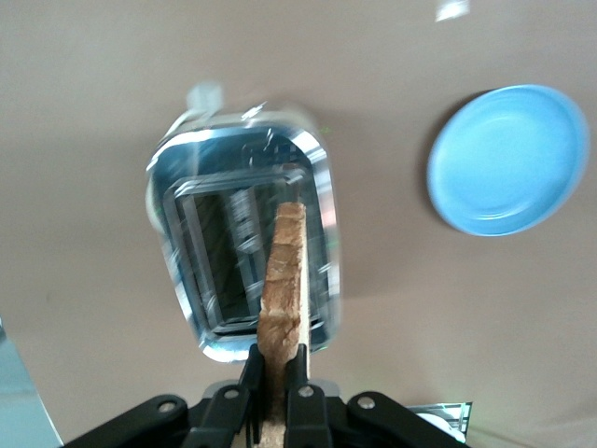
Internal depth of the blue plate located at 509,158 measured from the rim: 0.5 inches
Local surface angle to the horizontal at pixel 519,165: 4°
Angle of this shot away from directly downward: 22°
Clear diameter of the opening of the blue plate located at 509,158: 7.3 inches
